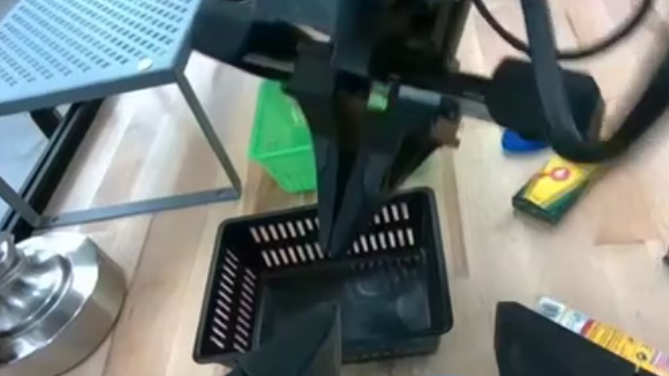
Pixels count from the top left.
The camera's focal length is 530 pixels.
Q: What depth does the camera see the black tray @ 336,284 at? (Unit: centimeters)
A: Maybe 38.2cm.
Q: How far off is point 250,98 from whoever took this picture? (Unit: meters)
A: Somewhere near 0.589m.
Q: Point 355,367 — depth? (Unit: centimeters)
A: About 33.4cm from the camera.
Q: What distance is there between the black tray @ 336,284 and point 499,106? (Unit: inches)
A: 8.7in
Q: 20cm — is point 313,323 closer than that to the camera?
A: yes
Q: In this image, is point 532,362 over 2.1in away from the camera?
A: yes
